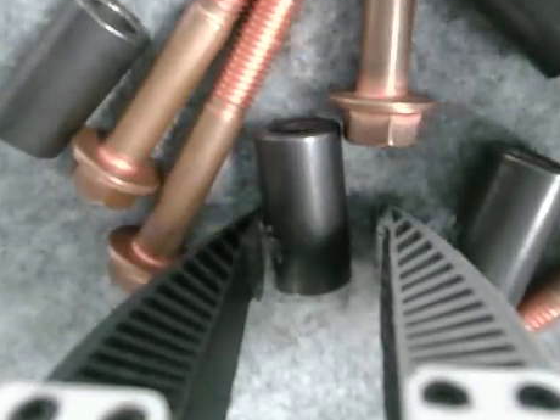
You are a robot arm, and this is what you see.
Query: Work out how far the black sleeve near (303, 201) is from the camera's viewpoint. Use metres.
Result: Roughly 0.116 m.
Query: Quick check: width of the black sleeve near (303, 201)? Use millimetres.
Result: That'd be about 18 mm.
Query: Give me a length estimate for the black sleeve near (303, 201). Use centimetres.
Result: I'd say 3.9 cm.
